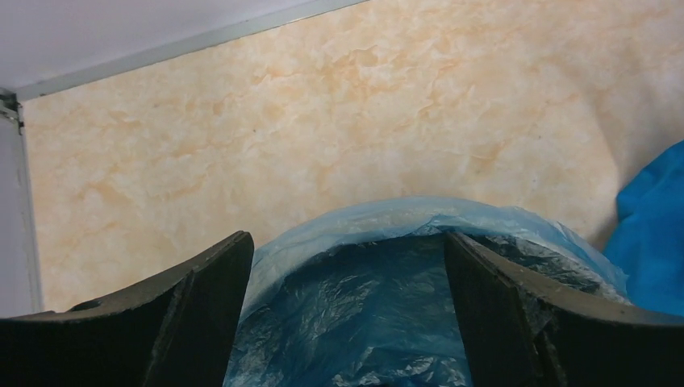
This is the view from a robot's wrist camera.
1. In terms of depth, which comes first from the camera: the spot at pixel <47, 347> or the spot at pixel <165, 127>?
the spot at pixel <47, 347>
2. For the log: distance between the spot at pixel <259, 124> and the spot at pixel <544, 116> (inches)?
13.8 in
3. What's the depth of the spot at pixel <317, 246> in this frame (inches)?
6.2 in
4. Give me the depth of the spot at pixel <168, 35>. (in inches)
18.2 in
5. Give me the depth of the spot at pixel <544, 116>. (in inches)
16.6 in
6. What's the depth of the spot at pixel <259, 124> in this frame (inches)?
17.4 in
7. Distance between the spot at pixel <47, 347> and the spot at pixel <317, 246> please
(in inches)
4.4 in
